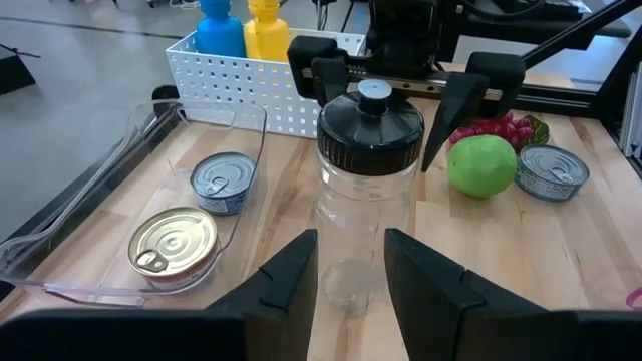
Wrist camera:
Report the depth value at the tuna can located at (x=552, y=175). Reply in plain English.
From the lens, the tuna can located at (x=552, y=175) is about 42.5 centimetres away.
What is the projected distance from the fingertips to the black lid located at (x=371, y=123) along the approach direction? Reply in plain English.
Along the gripper's pointing direction, the black lid located at (x=371, y=123) lies ahead of the fingertips by 9.7 centimetres.
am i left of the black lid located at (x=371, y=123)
Yes.
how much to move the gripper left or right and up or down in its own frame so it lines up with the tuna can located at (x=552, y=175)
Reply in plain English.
To center the tuna can located at (x=552, y=175) on the tool axis, the gripper moves 29.0 centimetres right and 8.0 centimetres down.
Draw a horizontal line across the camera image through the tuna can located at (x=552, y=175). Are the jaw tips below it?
Yes.
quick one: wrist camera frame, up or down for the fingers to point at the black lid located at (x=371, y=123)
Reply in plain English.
From the wrist cam's viewpoint, getting the tool on the black lid located at (x=371, y=123) means going up.
